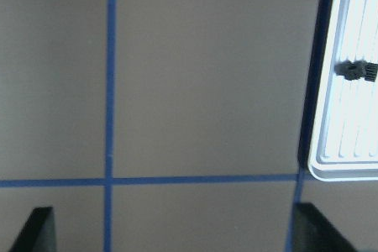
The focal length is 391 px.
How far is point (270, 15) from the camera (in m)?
0.439
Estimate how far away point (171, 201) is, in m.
0.491
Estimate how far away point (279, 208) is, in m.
0.505
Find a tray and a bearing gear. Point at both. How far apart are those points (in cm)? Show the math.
Tray: pixel (375, 143), depth ≈ 48.9 cm
Bearing gear: pixel (359, 70), depth ≈ 44.8 cm
Difference across the image ≈ 10.3 cm
Depth difference = 48.9 - 44.8 = 4.1 cm
Distance = sqrt(difference across the image^2 + depth difference^2) = sqrt(10.3^2 + 4.1^2) = 11.1 cm
